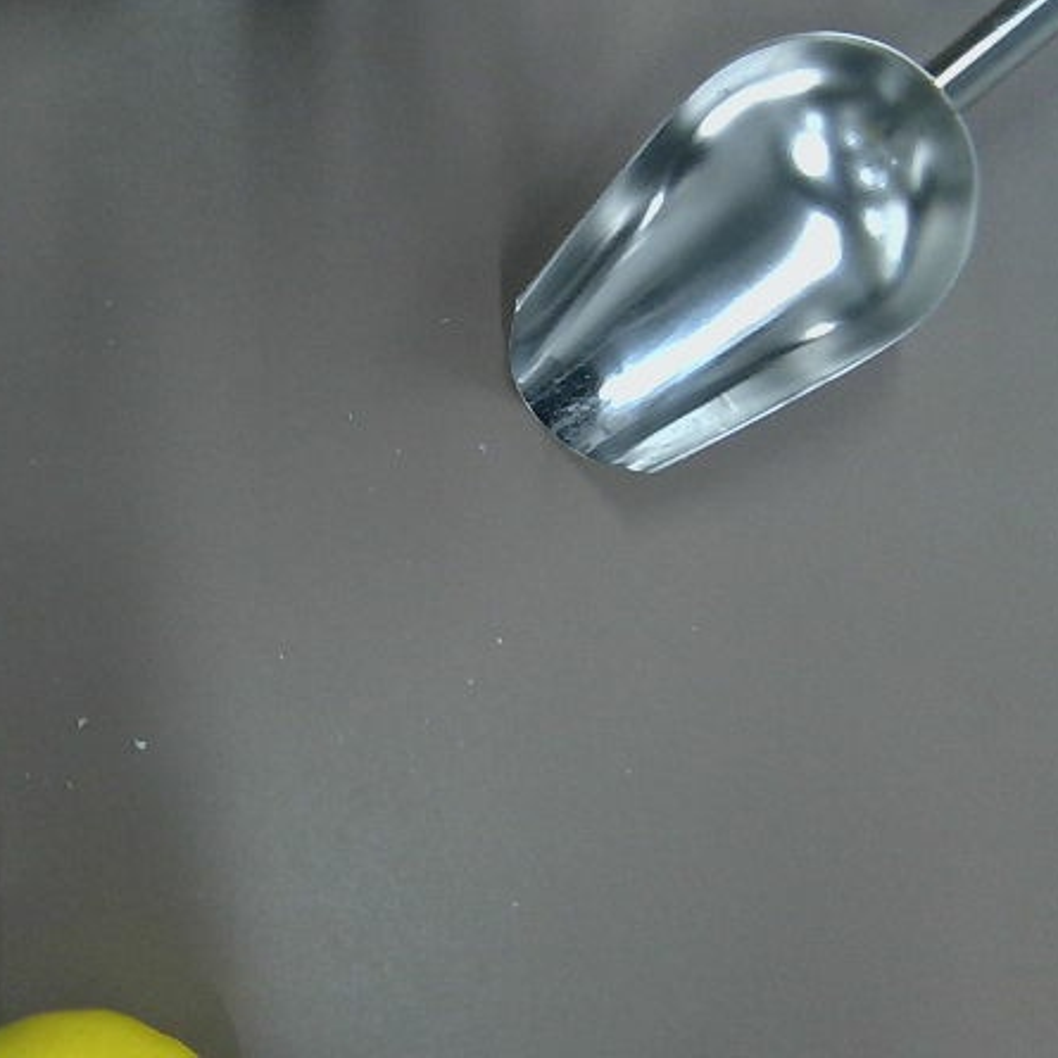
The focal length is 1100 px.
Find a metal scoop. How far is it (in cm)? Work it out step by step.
Pixel: (747, 248)
Edges: (747, 54), (962, 269)
Size in pixels = √((962 − 747)² + (269 − 54)²) = 304 px
Real size ≈ 9.2 cm
Depth = focal length × real size ÷ size in pixels = 1100 × 9.2 ÷ 304 = 33.3 cm
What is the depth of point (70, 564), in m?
0.345
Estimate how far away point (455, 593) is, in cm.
35.8
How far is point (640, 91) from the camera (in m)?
0.361
